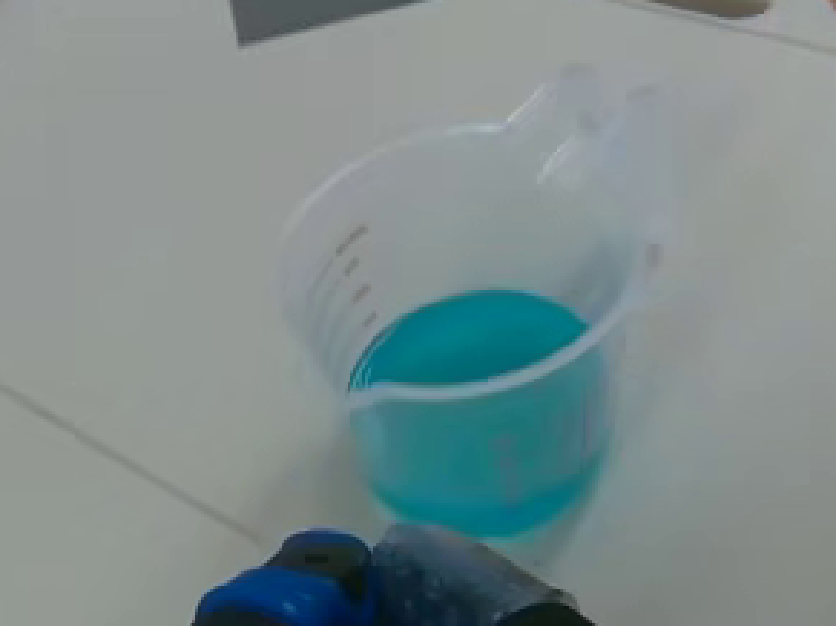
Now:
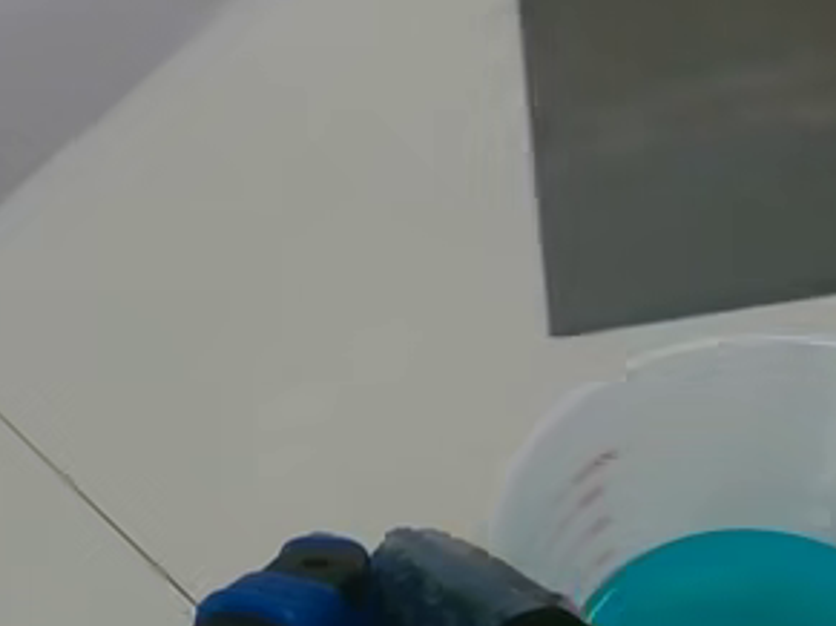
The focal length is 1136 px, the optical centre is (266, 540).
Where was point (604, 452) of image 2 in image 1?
[353, 234]
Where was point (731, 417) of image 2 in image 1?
[436, 197]
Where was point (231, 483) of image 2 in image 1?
[85, 337]
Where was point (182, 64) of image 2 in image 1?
out of view
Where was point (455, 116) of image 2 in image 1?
[228, 38]
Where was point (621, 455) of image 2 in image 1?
[366, 236]
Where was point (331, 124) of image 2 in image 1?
[129, 56]
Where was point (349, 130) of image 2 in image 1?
[144, 59]
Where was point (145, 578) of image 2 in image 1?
[25, 418]
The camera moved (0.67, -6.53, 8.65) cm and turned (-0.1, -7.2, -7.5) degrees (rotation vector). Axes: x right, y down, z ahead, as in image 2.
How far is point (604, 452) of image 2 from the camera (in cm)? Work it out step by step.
In image 1: (353, 234)
Lens distortion: small
With the camera's turn undone = (353, 234) rotated by (0.1, 7.2, 7.5) degrees = (539, 249)
Shift in y = 249 - 452 = -203 px
Pixels from centre = 249 - 540 = -291 px
Depth = (focal length * move down - pixels from centre * move ahead) / shift = (1136 * (-6.53) - (-291) * 8.65) / (-203) = (-7418.08 - (-2517.15)) / (-203) = -4900.93 / (-203) = 24.1 cm
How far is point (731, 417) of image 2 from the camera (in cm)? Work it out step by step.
In image 1: (436, 197)
Lens distortion: small
With the camera's turn undone = (436, 197) rotated by (0.1, 7.2, 7.5) degrees = (631, 220)
Shift in y = 220 - 417 = -197 px
Pixels from centre = 220 - 540 = -320 px
Depth = (focal length * move down - pixels from centre * move ahead) / shift = (1136 * (-6.53) - (-320) * 8.65) / (-197) = (-7418.08 - (-2768)) / (-197) = -4650.08 / (-197) = 23.6 cm
